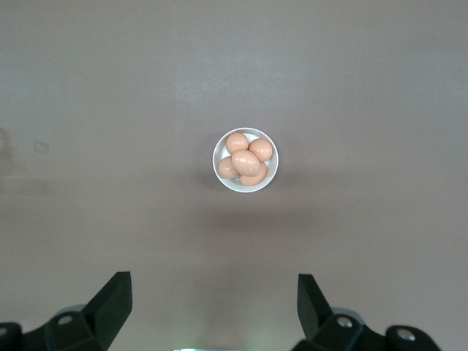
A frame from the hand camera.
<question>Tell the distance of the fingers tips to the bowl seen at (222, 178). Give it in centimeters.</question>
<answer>37.1 cm</answer>
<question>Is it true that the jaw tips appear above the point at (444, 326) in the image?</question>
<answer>yes</answer>
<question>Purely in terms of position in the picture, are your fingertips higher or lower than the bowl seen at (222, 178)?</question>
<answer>lower</answer>
